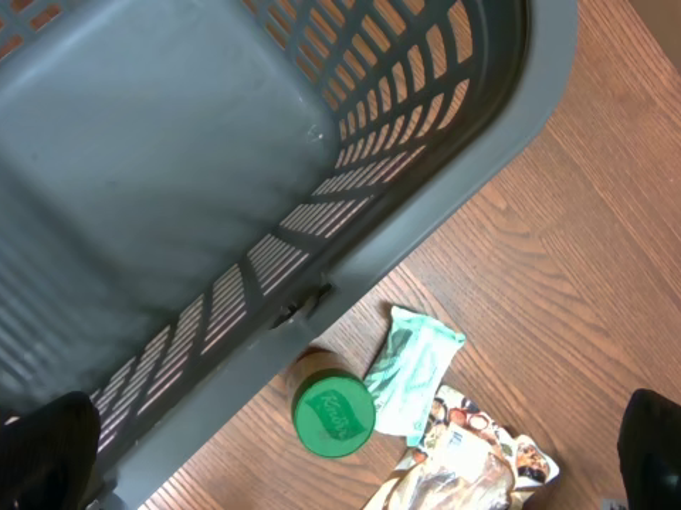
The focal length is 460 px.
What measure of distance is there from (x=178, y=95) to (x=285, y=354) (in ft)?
1.068

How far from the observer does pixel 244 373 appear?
6.35 inches

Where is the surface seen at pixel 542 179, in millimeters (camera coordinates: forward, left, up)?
(480, -212, 80)

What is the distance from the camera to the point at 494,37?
192 millimetres

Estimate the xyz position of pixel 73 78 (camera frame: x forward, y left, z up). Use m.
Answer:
(0.391, 0.227, 0.150)

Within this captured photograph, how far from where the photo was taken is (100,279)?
402 millimetres

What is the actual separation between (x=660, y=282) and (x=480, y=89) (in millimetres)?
444

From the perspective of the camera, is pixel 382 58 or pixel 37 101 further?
pixel 37 101

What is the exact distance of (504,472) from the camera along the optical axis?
48.0 cm

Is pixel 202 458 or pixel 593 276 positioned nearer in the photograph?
pixel 202 458

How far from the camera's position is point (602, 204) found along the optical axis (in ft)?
1.616

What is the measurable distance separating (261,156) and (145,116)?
4.14 inches

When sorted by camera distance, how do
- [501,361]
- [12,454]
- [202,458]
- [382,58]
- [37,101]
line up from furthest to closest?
[501,361] → [202,458] → [37,101] → [382,58] → [12,454]

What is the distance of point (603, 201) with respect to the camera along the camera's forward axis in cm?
49.3

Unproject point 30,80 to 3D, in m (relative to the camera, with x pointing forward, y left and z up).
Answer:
(0.384, 0.259, 0.146)

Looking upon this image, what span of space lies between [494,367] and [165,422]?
0.391 meters

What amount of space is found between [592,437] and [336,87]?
45.4 centimetres

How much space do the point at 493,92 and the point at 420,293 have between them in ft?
0.968

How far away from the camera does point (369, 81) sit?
1.051 feet

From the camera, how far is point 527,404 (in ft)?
1.585

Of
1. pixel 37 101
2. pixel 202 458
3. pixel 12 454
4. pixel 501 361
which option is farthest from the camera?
pixel 501 361

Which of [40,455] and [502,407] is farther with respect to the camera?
[502,407]

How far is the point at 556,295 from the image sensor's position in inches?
19.13
